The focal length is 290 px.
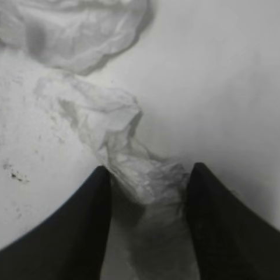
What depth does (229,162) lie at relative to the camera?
124 millimetres

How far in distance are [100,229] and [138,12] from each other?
0.279ft

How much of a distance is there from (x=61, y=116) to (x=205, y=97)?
61 mm

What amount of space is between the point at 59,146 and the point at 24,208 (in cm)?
3.0

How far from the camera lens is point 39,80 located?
0.12m

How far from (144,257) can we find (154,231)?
13 millimetres

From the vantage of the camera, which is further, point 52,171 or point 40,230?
point 52,171

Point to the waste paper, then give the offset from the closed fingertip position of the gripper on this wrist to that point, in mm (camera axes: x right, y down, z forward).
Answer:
(140,175), offset (-4, -6, -4)

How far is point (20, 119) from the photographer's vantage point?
4.74 inches

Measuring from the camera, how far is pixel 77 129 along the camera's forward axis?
11.9 cm

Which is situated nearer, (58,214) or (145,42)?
(58,214)

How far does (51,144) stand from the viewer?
122mm

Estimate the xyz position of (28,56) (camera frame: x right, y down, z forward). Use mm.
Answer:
(-45, -34, 118)

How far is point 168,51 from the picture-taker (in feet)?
0.39

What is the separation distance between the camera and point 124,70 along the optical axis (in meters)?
0.12

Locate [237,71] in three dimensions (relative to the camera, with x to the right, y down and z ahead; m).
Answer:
(0.042, -0.029, 0.120)

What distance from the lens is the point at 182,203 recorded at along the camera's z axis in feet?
0.40
